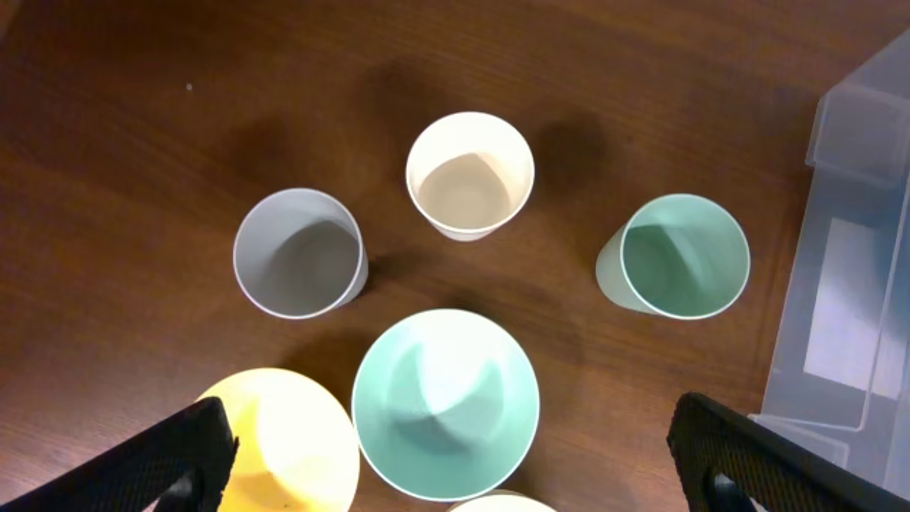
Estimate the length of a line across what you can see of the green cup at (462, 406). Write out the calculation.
True span ~ 12.1 cm
Opposite edges: (351, 406), (538, 406)
Span in the image = 538 - 351 = 187 px
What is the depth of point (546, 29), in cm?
39.0
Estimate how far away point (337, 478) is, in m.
0.326
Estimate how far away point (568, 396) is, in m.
0.342
